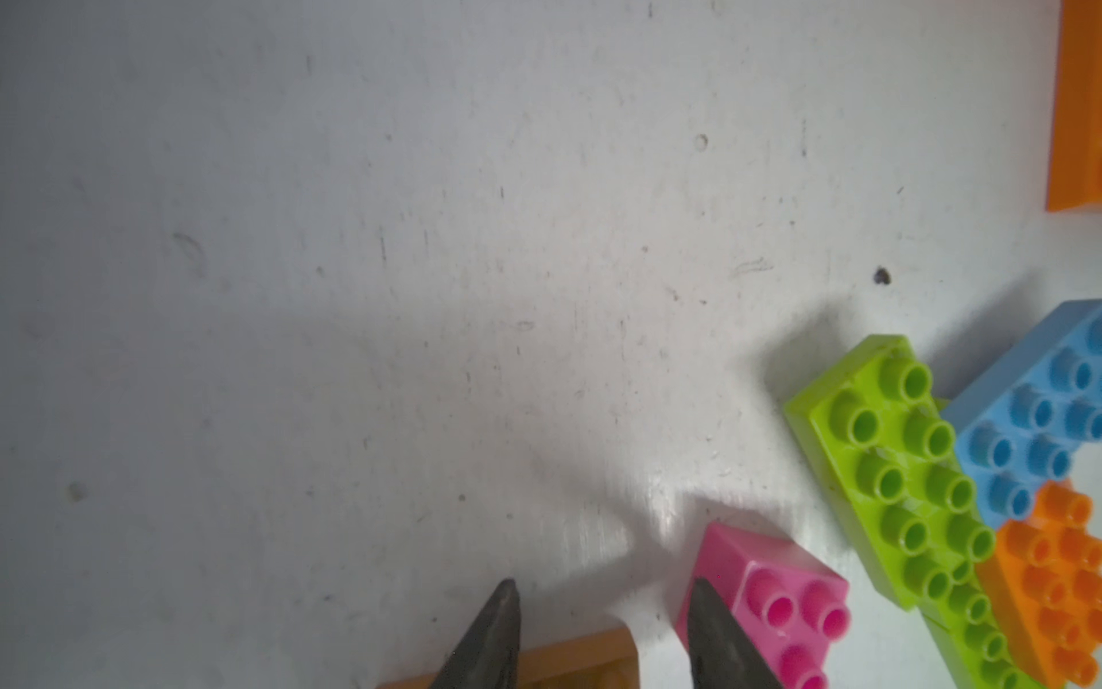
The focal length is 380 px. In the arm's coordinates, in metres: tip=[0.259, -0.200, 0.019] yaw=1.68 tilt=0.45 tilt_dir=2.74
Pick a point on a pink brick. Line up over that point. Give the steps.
Pink brick: pixel (775, 603)
Where the gripper would land: (576, 575)
Offset right in the image ≈ 0.045 m
Offset up in the image ≈ -0.003 m
Image right, in the arm's axes = (cos(yaw), sin(yaw)) = (cos(1.68), sin(1.68)) = (-0.109, 0.994)
Image up, in the arm's axes = (-sin(yaw), cos(yaw)) = (-0.994, -0.109)
Move = offset right × image right + offset up × image up = 0.045 × (-0.109, 0.994) + (-0.003) × (-0.994, -0.109) = (-0.002, 0.045) m
Goal = tip + move = (0.259, -0.200) + (-0.002, 0.045) = (0.257, -0.155) m
Length of the move = √((-0.002)² + 0.045²) = 0.045 m
Lined up already (within 0.02 m)? 0.045 ≥ 0.02, so no
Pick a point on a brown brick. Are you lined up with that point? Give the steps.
Brown brick: pixel (576, 663)
Where the gripper would land: (576, 575)
Offset right in the image ≈ -0.002 m
Offset up in the image ≈ -0.017 m
Image right, in the arm's axes = (cos(yaw), sin(yaw)) = (cos(1.68), sin(1.68)) = (-0.109, 0.994)
Image up, in the arm's axes = (-sin(yaw), cos(yaw)) = (-0.994, -0.109)
Move = offset right × image right + offset up × image up = -0.002 × (-0.109, 0.994) + (-0.017) × (-0.994, -0.109) = (0.017, 0.000) m
Goal = tip + move = (0.259, -0.200) + (0.017, 0.000) = (0.276, -0.200) m
Length of the move = √(0.017² + 0.000²) = 0.017 m
Lined up (within 0.02 m)? 0.017 < 0.02, so yes
